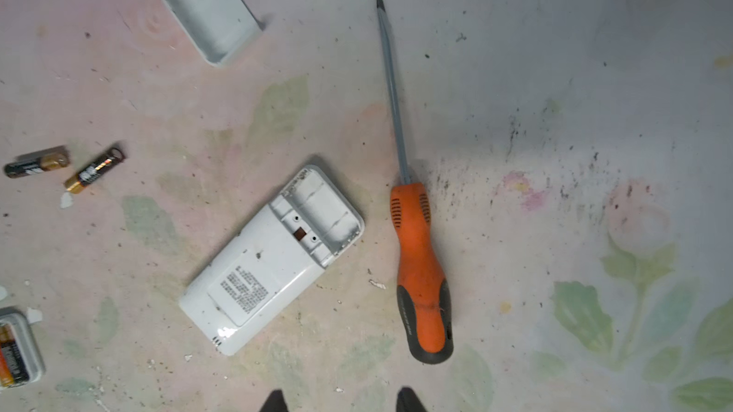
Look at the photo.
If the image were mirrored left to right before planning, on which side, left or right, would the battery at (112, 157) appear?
right

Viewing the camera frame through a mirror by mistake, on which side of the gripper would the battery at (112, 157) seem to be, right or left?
right

